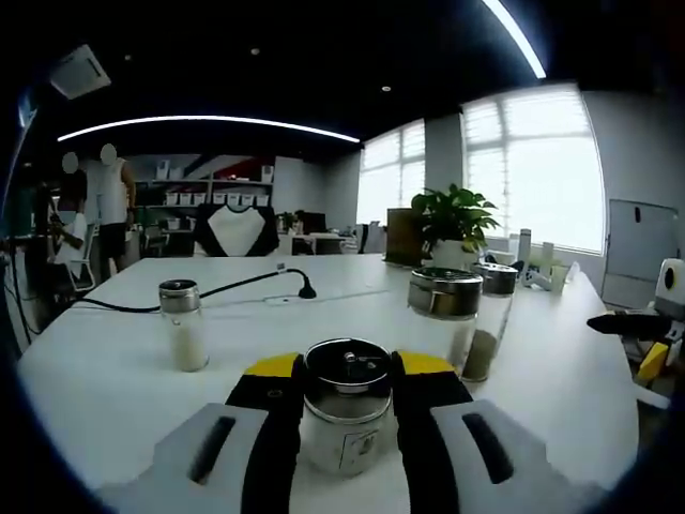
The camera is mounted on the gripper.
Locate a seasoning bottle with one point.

x=345, y=423

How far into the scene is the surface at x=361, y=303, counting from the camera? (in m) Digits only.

0.444

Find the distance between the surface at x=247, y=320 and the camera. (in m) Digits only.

0.312

